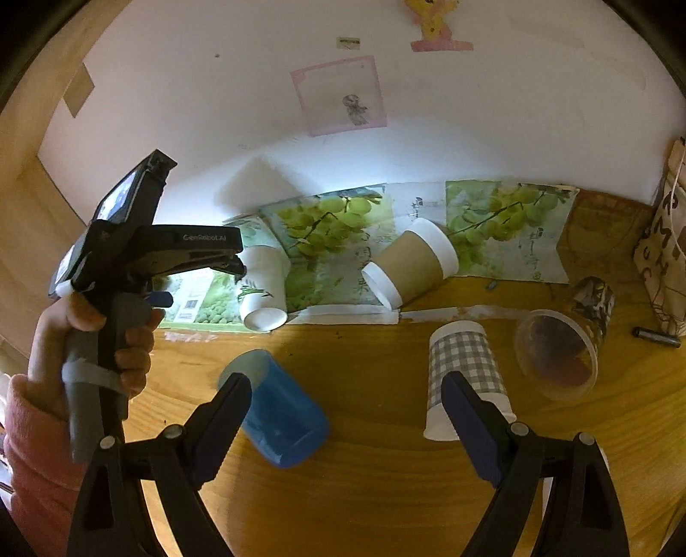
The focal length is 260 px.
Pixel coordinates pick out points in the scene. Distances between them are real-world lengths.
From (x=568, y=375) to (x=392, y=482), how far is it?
193 mm

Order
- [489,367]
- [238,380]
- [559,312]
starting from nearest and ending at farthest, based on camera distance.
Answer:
[238,380] → [489,367] → [559,312]

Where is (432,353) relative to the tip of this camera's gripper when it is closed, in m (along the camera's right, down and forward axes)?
(0.068, 0.005, 0.075)

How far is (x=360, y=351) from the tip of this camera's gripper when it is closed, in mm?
139

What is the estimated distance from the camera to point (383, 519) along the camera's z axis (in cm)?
16.5

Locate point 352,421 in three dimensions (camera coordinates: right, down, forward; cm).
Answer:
(0.5, 11.0, 22.7)

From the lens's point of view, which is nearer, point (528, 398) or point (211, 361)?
point (528, 398)

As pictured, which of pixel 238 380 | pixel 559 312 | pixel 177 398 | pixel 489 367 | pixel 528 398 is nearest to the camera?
pixel 238 380

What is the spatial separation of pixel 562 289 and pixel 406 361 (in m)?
0.206

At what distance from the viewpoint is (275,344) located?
299 mm

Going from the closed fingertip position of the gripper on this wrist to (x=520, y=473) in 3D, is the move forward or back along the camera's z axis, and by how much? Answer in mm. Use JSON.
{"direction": "back", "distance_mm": 79}

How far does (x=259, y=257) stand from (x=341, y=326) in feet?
0.417

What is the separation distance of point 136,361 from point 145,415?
0.879 feet

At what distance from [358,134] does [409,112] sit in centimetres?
5.1

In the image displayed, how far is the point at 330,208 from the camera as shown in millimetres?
282

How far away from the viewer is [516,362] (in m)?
0.212

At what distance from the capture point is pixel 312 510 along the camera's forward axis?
0.598 feet

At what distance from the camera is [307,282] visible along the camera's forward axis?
34.1 centimetres

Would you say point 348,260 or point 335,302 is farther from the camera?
point 348,260

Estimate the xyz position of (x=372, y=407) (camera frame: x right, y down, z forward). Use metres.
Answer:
(0.023, 0.097, 0.230)

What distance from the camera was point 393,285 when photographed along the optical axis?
0.242 metres

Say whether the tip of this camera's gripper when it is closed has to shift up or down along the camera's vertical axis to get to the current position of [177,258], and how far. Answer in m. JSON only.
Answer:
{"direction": "up", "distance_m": 0.067}

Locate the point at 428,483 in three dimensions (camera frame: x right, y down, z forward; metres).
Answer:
(0.068, 0.151, 0.176)

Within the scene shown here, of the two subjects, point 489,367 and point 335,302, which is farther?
point 335,302

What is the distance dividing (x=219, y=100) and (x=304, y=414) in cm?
29.6

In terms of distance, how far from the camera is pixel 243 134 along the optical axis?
210 millimetres

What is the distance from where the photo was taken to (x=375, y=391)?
238mm
